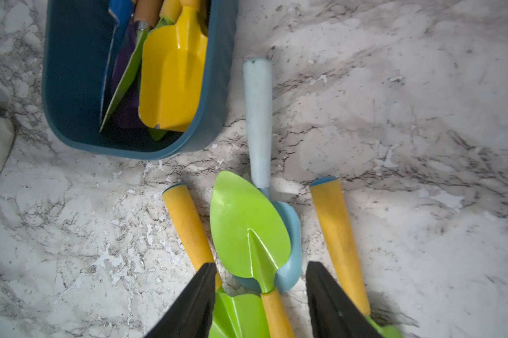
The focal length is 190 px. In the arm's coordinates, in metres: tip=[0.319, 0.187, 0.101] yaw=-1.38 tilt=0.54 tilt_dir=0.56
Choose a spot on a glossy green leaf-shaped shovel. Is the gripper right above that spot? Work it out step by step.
Glossy green leaf-shaped shovel: pixel (250, 236)
Going straight down, the gripper lands at: (275, 230)
Offset right in the image ≈ -0.025 m
Offset up in the image ≈ -0.008 m
Image right, in the arm's axes = (cos(yaw), sin(yaw)) = (cos(-1.38), sin(-1.38)) = (0.190, -0.982)
Image up, in the arm's axes = (-sin(yaw), cos(yaw)) = (0.982, 0.190)
Move = offset right × image right + offset up × image up = -0.025 × (0.190, -0.982) + (-0.008) × (0.982, 0.190) = (-0.013, 0.023) m
Goal = tip + move = (0.319, 0.187) + (-0.013, 0.023) = (0.306, 0.210) m
Distance to move = √((-0.013)² + 0.023²) = 0.026 m
Lined up (within 0.02 m)? 0.026 ≥ 0.02, so no
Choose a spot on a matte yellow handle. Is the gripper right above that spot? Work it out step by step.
Matte yellow handle: pixel (327, 196)
Going straight down, the gripper lands at: (275, 230)
Offset right in the image ≈ 0.043 m
Offset up in the image ≈ 0.031 m
Image right, in the arm's axes = (cos(yaw), sin(yaw)) = (cos(-1.38), sin(-1.38)) = (0.190, -0.982)
Image up, in the arm's axes = (-sin(yaw), cos(yaw)) = (0.982, 0.190)
Move = offset right × image right + offset up × image up = 0.043 × (0.190, -0.982) + 0.031 × (0.982, 0.190) = (0.039, -0.036) m
Goal = tip + move = (0.319, 0.187) + (0.039, -0.036) = (0.358, 0.151) m
Distance to move = √(0.039² + (-0.036)²) = 0.053 m
Lined up (within 0.02 m)? 0.053 ≥ 0.02, so no
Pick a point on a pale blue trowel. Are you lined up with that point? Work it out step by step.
Pale blue trowel: pixel (258, 67)
Going straight down, the gripper lands at: (275, 230)
Offset right in the image ≈ -0.011 m
Offset up in the image ≈ 0.126 m
Image right, in the arm's axes = (cos(yaw), sin(yaw)) = (cos(-1.38), sin(-1.38)) = (0.190, -0.982)
Image up, in the arm's axes = (-sin(yaw), cos(yaw)) = (0.982, 0.190)
Move = offset right × image right + offset up × image up = -0.011 × (0.190, -0.982) + 0.126 × (0.982, 0.190) = (0.122, 0.035) m
Goal = tip + move = (0.319, 0.187) + (0.122, 0.035) = (0.441, 0.222) m
Distance to move = √(0.122² + 0.035²) = 0.127 m
Lined up (within 0.02 m)? 0.127 ≥ 0.02, so no
